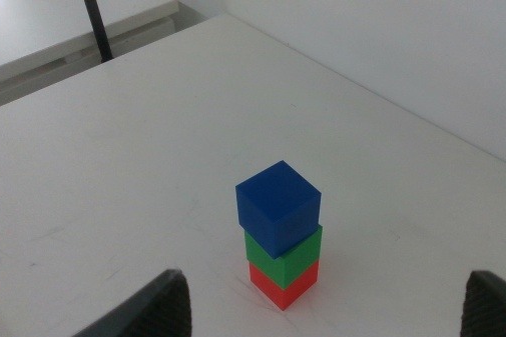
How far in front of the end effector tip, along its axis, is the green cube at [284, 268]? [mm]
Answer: 246mm.
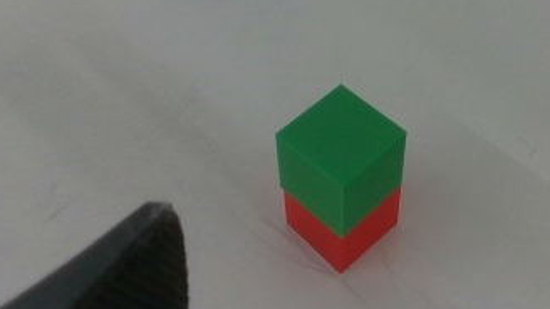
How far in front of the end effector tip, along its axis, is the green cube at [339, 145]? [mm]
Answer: 262mm.
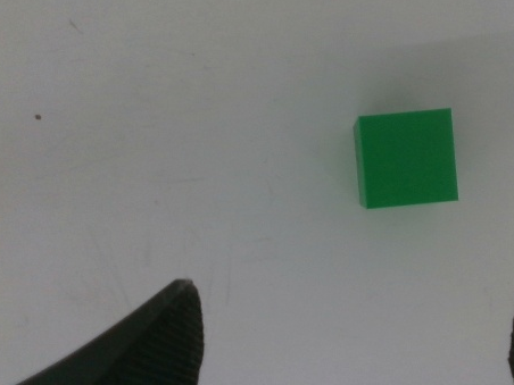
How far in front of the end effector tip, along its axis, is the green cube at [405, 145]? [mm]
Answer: 157mm.
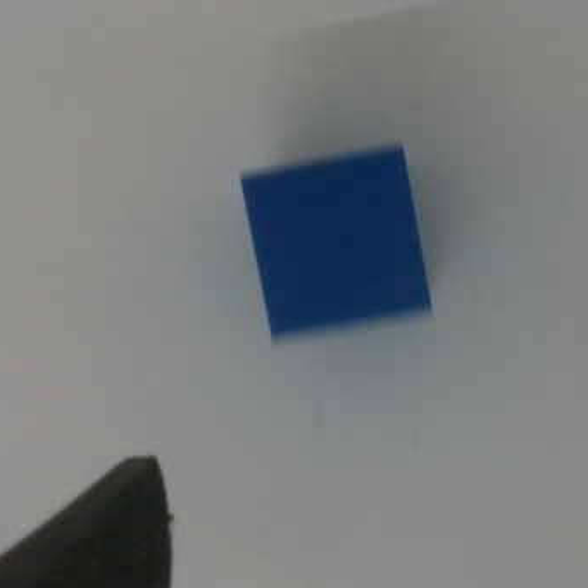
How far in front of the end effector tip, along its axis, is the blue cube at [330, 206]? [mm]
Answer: 129mm.
